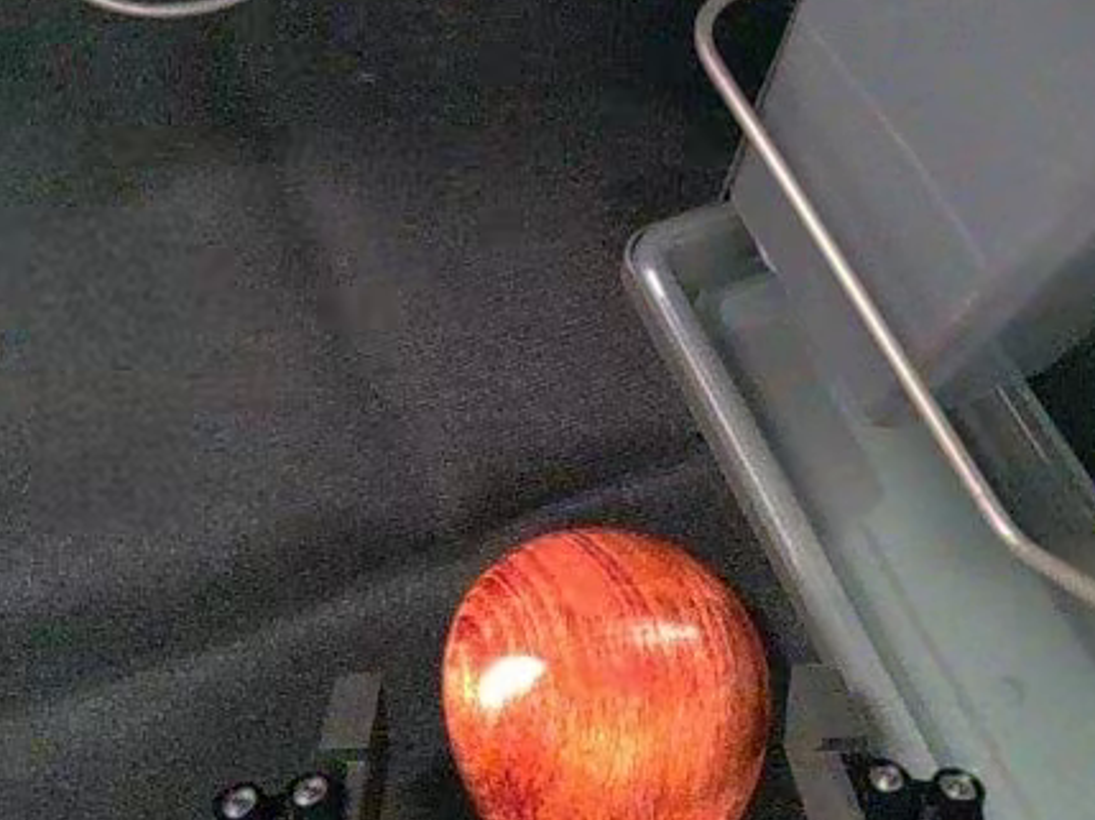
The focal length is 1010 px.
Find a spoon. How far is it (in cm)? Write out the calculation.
Pixel: (590, 736)
Edge pixels: (447, 734), (769, 734)
Apparent span = 769 - 447 = 322 px
Real span: about 5.9 cm
Distance = focal length * real span / apparent span = 1010 * 5.9 / 322 = 18.5 cm
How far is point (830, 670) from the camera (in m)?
0.183
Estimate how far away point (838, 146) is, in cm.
16.1
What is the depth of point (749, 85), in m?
0.262
